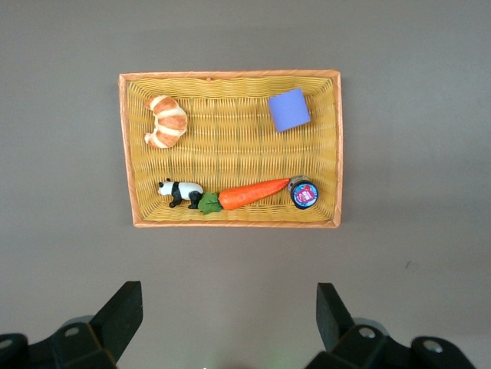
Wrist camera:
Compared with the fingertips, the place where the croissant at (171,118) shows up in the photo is higher.
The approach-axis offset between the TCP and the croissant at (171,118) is 399 mm.
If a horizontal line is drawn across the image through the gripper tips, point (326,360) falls below it.
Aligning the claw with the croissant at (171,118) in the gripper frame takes 132 mm to the left and 155 mm up.
